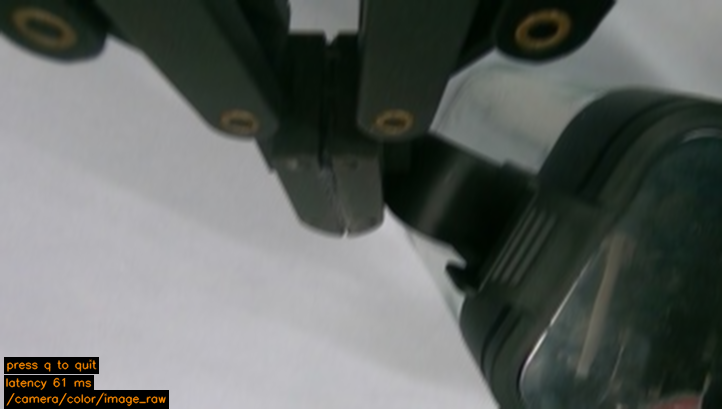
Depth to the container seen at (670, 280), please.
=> 93 mm
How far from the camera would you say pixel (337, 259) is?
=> 173 mm
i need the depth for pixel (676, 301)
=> 95 mm
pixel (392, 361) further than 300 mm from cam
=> No
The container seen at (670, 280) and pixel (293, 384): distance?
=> 148 mm
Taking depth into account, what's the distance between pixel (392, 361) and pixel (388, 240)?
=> 59 mm
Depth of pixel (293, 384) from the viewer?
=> 192 mm
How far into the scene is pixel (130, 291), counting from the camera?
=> 162 mm
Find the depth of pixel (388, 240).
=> 174 mm
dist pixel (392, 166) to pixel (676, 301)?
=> 68 mm
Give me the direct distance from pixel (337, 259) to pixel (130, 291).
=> 73 mm
